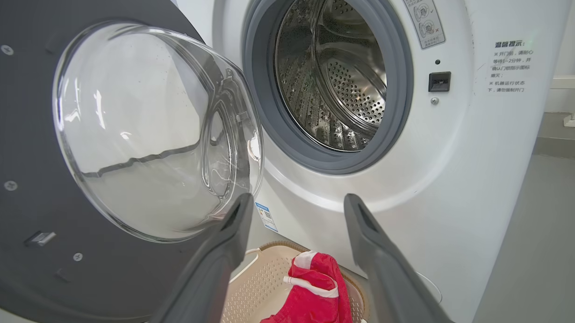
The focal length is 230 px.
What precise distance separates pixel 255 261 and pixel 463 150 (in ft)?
1.577

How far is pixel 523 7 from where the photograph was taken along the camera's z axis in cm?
17.8

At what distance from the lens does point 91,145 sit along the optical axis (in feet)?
0.699

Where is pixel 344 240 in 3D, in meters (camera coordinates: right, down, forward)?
(0.128, 0.179, 0.515)

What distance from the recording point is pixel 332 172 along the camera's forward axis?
1.508 feet

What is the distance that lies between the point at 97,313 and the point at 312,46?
26.63 inches

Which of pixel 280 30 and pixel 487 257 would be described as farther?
pixel 280 30

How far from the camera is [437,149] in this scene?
11.71 inches

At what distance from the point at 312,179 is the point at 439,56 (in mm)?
329

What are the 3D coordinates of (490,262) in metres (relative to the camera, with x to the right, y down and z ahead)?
(0.288, 0.144, 0.309)

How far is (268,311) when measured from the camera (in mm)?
550

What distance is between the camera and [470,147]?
0.846 feet

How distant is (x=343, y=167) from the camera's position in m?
0.430

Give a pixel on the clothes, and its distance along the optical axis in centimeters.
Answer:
[314,298], 41.7 centimeters

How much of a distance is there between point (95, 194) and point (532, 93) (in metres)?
0.424

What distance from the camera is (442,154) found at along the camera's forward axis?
0.294m

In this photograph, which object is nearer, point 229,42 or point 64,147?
point 64,147

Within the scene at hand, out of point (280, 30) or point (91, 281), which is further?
point (280, 30)
